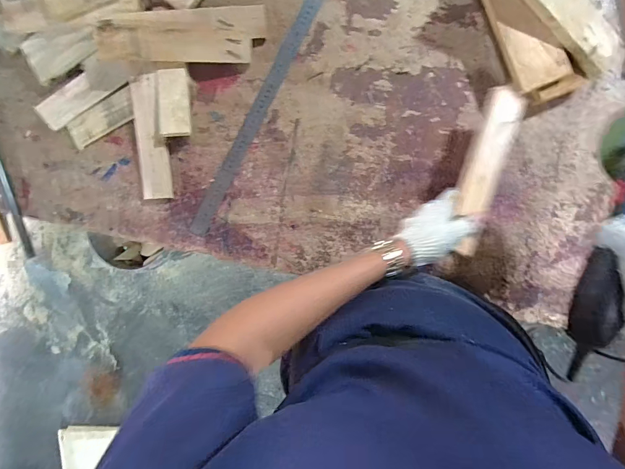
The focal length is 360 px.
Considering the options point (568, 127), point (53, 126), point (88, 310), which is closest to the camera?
point (568, 127)

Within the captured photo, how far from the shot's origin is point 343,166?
609 millimetres

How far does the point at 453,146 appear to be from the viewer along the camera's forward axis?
0.59 m

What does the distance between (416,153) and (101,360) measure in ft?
4.94

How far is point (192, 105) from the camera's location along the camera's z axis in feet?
2.03

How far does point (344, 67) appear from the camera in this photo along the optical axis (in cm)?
59.8

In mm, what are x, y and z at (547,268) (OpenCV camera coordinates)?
(377, 55, 578)

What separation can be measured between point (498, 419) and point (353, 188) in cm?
42.7

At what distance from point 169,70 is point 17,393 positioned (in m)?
1.65

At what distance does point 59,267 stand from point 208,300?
0.57 meters

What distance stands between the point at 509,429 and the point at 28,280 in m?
1.70

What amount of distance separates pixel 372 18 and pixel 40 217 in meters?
0.68

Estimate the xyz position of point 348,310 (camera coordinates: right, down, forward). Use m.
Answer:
(0.042, 0.090, 0.426)

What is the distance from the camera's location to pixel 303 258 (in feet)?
2.06

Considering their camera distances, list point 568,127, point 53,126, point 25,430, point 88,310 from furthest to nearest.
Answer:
point 25,430 → point 88,310 → point 53,126 → point 568,127

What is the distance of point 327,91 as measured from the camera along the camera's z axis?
0.60 m

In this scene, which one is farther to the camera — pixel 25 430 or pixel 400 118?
pixel 25 430

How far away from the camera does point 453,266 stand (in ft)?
1.97

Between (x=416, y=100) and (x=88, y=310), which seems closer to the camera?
(x=416, y=100)

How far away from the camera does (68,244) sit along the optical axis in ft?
4.59

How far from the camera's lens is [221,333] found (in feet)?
1.28

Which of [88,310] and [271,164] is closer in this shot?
[271,164]

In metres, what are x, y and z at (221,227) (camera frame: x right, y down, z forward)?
(-0.161, -0.013, 0.638)
